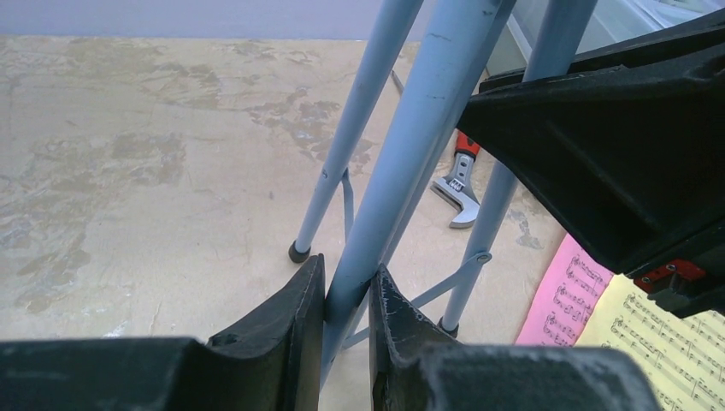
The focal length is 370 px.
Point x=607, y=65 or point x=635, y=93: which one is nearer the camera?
point x=635, y=93
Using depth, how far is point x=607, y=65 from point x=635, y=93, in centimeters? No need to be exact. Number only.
3
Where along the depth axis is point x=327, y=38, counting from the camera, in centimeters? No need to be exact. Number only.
64
